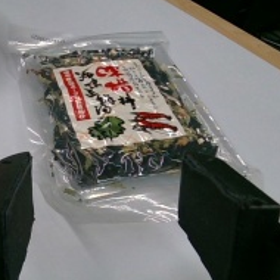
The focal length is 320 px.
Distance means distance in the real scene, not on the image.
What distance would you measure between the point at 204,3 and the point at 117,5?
124.3 centimetres

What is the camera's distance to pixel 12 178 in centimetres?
7.9

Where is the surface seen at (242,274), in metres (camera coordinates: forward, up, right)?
(0.078, -0.031, 0.023)

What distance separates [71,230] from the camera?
23.0 centimetres

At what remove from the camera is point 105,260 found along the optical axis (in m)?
0.22

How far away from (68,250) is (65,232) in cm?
1.4

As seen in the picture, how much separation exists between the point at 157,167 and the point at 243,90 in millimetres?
173

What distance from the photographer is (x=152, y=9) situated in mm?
486

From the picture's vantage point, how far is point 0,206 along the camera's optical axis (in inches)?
2.57

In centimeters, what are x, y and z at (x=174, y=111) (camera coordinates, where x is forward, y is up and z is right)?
(32.3, 2.7, 3.2)

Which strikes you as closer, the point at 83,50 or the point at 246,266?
the point at 246,266

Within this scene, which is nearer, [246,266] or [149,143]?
[246,266]

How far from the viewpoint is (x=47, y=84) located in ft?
1.03

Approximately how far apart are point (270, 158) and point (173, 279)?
158 millimetres

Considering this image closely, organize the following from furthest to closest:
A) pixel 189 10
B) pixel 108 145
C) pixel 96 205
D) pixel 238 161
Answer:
pixel 189 10
pixel 238 161
pixel 108 145
pixel 96 205

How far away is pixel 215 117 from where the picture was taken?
13.67 inches

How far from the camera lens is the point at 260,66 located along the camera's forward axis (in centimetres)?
42.7

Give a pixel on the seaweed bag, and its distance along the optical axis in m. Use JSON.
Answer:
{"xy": [114, 121], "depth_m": 0.291}
